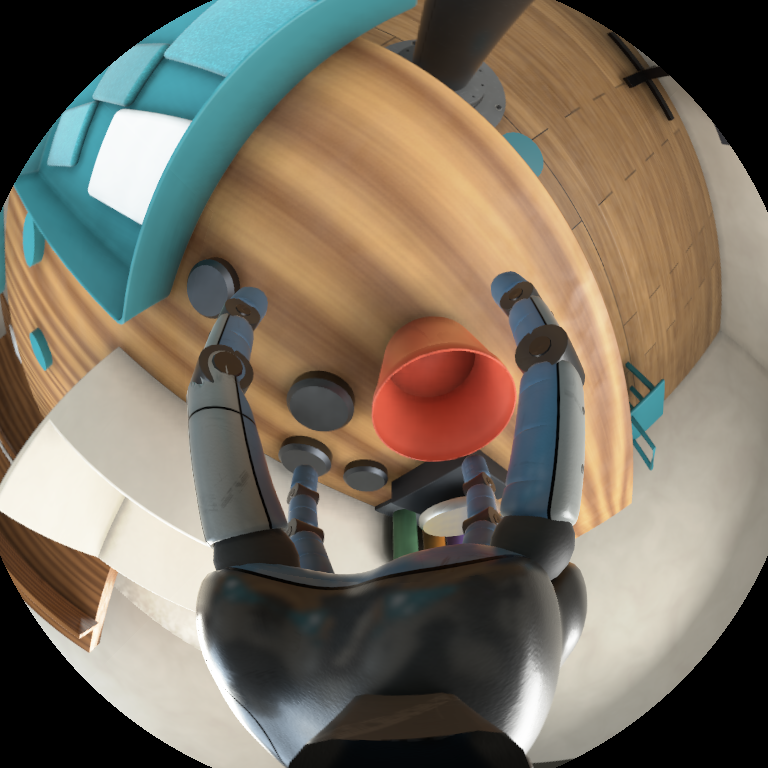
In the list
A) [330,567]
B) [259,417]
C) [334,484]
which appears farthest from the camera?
[334,484]

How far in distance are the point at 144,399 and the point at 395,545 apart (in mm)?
351

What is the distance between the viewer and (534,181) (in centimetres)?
11.2

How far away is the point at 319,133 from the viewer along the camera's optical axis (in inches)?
3.91

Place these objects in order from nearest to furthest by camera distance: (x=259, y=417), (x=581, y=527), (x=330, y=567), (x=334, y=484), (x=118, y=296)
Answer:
(x=330, y=567) < (x=118, y=296) < (x=259, y=417) < (x=334, y=484) < (x=581, y=527)

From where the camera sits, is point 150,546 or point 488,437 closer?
point 488,437

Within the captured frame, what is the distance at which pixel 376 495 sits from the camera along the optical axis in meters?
0.32

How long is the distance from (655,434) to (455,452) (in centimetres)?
238.8

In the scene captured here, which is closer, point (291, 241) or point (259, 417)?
point (291, 241)

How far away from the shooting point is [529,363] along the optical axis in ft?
0.20

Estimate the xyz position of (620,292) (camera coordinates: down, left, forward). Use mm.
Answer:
(-438, -1132, 779)

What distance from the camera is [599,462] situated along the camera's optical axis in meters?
0.30

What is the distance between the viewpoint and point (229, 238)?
13.7cm

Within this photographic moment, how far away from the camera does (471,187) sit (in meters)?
0.12

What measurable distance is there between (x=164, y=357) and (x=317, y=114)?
10.04 inches

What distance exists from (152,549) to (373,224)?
725mm

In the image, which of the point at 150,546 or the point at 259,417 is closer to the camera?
the point at 259,417

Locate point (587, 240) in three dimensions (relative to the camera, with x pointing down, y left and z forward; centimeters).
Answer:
(-58.4, -82.7, 67.6)

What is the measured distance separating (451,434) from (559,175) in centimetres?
106.7

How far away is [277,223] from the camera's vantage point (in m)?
0.14

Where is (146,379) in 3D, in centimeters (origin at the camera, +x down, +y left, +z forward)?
(-0.5, 26.6, 19.6)

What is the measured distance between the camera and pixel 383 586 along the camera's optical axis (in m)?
0.03

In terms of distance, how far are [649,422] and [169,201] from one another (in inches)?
74.89
